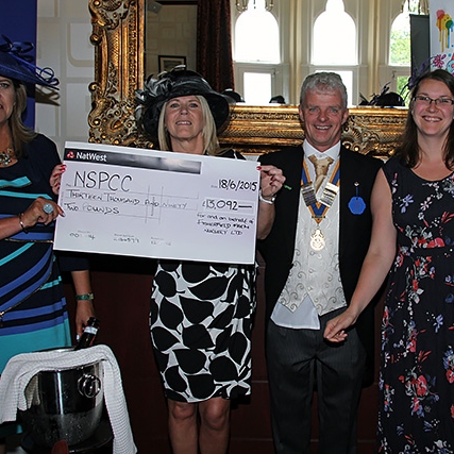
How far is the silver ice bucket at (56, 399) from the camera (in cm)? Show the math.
Edges: (68, 367), (68, 446)
Physical size ≈ 22.7 cm
Apparent size = 446 − 367 = 79 px
Focal length ≈ 570 px
Distance from the camera = focal length × physical size ÷ apparent size = 570 × 22.7 ÷ 79 = 163.8 cm
